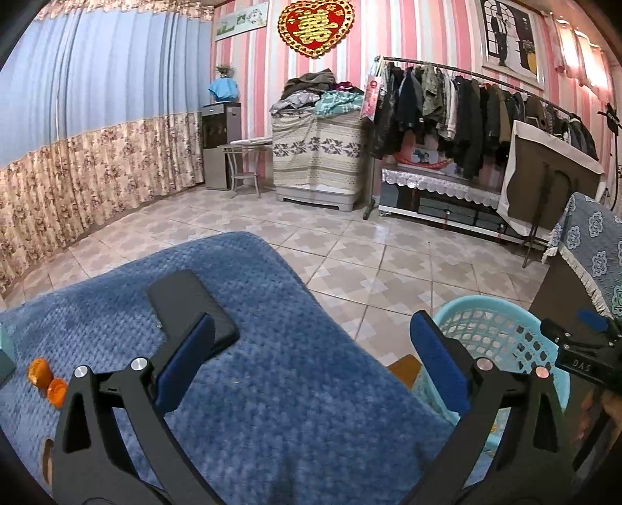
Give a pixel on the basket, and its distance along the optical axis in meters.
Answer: (498,334), 0.30 metres
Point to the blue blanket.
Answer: (272,389)
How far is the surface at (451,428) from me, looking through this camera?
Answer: About 0.15 metres
